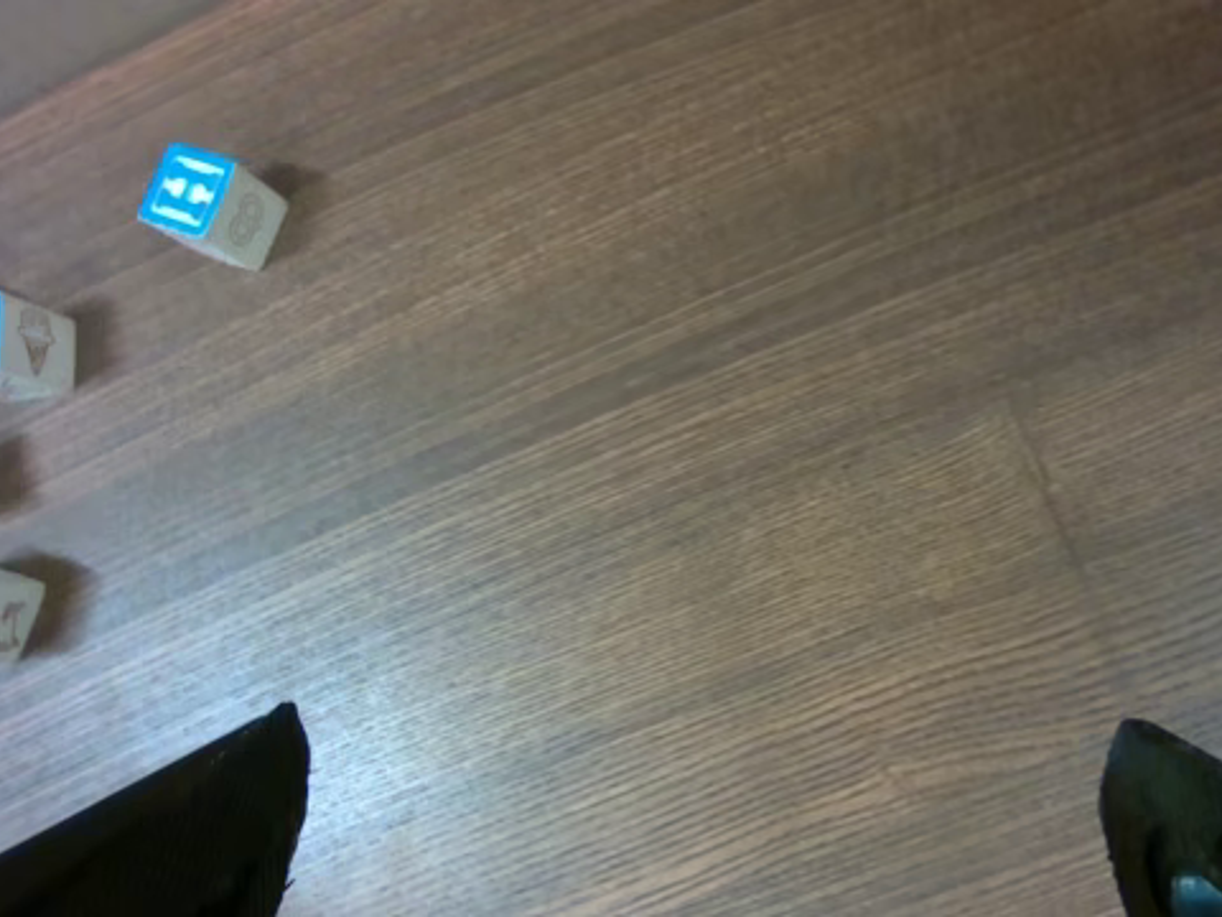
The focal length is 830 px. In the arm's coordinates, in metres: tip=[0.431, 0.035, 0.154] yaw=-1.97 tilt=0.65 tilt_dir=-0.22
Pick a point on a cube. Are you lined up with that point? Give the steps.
Cube: pixel (212, 207)
Spot straight below the gripper: (777, 682)
Offset right in the picture ≈ -0.193 m
Offset up in the picture ≈ 0.159 m
Picture right, in the arm's axes = (cos(yaw), sin(yaw)) = (cos(-1.97), sin(-1.97)) = (-0.389, -0.921)
Picture up, in the arm's axes = (-sin(yaw), cos(yaw)) = (0.921, -0.389)
Move = offset right × picture right + offset up × picture up = -0.193 × (-0.389, -0.921) + 0.159 × (0.921, -0.389) = (0.222, 0.116) m
Goal = tip + move = (0.431, 0.035) + (0.222, 0.116) = (0.653, 0.151) m
Distance to move = √(0.222² + 0.116²) = 0.250 m
Lined up (within 0.02 m)? 0.250 ≥ 0.02, so no
